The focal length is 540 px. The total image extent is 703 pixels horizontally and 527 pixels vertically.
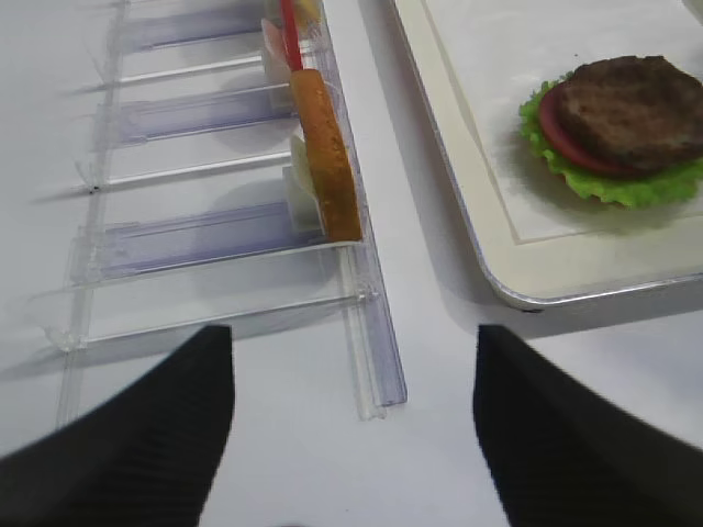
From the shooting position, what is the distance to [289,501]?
28.0cm

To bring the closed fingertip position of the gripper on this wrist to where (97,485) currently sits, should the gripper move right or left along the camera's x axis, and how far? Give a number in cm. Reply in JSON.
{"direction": "left", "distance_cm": 2.9}

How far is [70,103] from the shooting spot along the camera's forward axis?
0.456 metres

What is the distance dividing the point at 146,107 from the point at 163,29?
0.098 meters

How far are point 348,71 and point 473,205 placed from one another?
17.4 centimetres

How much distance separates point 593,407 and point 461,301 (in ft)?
0.841

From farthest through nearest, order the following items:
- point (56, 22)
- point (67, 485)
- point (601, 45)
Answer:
point (56, 22) > point (601, 45) > point (67, 485)

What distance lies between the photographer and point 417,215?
14.73 inches

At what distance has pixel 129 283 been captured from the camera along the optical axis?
1.173 ft

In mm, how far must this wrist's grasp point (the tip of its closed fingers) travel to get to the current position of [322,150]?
166

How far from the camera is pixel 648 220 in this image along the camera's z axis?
0.349 metres

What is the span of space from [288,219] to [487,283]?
141 mm

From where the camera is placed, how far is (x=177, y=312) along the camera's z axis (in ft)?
1.128

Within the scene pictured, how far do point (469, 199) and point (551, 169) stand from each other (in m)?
0.056

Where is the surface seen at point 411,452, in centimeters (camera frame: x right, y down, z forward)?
(3.1, 11.4, 28.9)

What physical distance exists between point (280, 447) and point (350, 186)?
0.148m

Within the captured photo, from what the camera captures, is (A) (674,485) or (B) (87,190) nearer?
(A) (674,485)

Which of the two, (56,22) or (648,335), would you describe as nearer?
(648,335)

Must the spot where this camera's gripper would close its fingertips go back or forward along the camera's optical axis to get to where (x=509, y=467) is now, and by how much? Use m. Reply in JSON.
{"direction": "back", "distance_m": 0.021}

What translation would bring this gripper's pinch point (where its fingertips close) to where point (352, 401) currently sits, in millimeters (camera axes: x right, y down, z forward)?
(-1, 64, 185)

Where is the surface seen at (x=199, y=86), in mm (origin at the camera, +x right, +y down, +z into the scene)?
(-129, -128, 454)

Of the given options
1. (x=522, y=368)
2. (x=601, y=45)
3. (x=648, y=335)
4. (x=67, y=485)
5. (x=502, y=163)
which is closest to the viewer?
(x=67, y=485)

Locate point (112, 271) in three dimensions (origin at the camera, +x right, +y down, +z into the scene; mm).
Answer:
(-161, 22, 364)

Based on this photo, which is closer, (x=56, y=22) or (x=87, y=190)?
(x=87, y=190)

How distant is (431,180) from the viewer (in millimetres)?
390

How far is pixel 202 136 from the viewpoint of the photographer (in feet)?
1.399

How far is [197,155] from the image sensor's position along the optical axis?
1.364 ft
